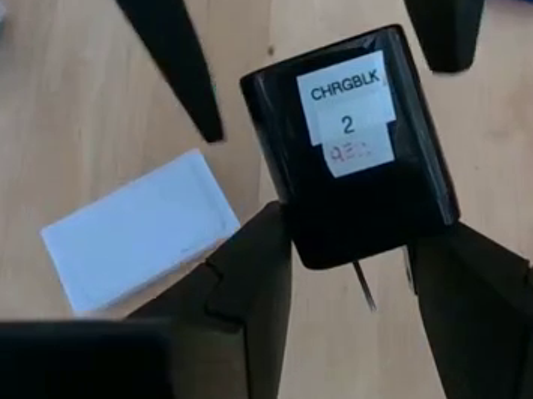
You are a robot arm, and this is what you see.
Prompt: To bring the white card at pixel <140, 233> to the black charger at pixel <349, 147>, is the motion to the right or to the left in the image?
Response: right

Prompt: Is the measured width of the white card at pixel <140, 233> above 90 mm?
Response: no

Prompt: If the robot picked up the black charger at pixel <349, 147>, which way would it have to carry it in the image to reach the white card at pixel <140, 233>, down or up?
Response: down

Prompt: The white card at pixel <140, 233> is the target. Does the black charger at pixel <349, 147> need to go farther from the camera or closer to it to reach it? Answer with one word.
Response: farther

